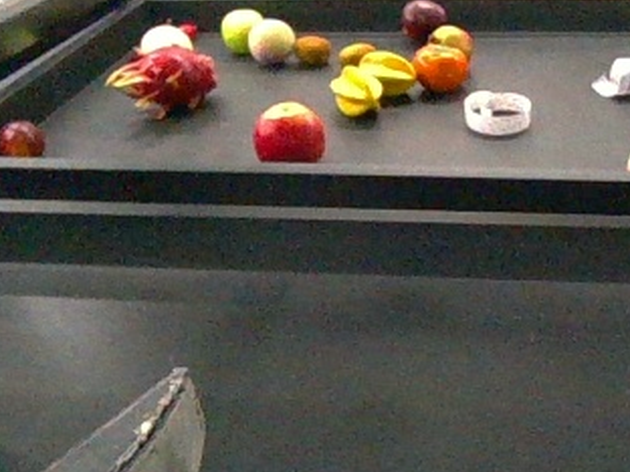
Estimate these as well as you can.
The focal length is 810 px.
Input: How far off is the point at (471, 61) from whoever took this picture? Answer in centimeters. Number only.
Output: 138.7
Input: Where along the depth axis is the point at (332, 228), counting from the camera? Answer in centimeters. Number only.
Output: 86.6
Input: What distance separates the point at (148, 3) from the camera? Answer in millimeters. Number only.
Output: 1649
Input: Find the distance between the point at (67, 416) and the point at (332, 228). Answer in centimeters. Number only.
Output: 30.8
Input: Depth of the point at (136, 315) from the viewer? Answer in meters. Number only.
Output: 0.868
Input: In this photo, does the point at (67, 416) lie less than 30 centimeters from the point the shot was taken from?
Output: no
